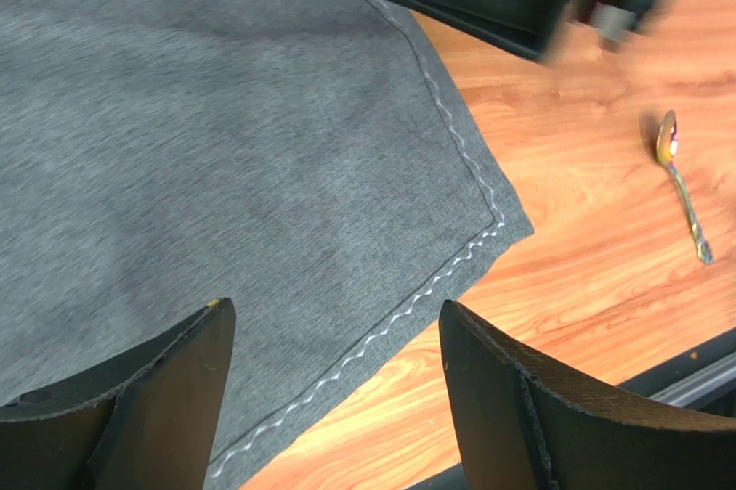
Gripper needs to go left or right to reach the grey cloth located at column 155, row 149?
left
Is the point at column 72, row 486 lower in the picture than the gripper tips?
yes
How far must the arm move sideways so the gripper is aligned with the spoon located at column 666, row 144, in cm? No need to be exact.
right: 30 cm
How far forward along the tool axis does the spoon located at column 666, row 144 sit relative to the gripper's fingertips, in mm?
277 mm
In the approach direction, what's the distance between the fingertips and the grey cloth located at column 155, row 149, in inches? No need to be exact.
5 in
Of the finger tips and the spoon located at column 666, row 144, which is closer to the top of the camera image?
the spoon located at column 666, row 144
